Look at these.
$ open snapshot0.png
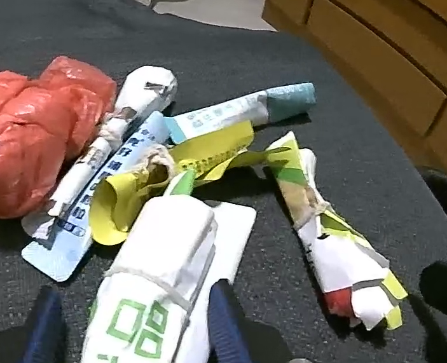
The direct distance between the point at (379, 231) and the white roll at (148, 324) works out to 4.8 in.
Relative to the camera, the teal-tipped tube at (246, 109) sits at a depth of 7.9 in.
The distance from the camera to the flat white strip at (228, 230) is 6.0 in.
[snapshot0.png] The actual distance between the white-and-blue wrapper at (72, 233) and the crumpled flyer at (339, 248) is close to 3.9 in.
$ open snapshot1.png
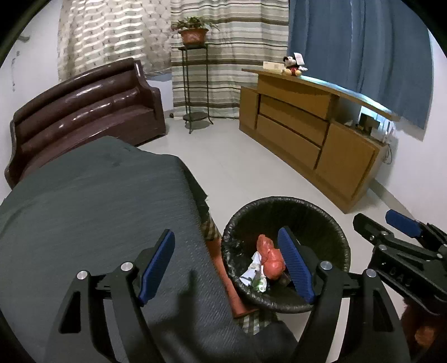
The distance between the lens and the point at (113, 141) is 16.1 in.
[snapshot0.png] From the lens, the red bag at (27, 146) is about 4.9 in away.
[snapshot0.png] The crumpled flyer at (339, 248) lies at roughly 5.6 in from the camera.
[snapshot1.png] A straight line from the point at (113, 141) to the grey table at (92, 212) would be 12.0 in long.
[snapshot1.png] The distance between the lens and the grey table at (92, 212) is 7.6 in.
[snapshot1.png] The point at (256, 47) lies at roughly 52.8 in from the camera.
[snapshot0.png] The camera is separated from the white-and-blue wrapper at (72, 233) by 5.4 in.
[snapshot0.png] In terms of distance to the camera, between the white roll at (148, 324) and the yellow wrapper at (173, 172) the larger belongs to the yellow wrapper.
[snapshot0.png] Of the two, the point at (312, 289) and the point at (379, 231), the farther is the point at (379, 231).
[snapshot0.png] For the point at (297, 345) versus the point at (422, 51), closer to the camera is the point at (297, 345).
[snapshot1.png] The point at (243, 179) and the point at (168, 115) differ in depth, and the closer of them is the point at (243, 179).
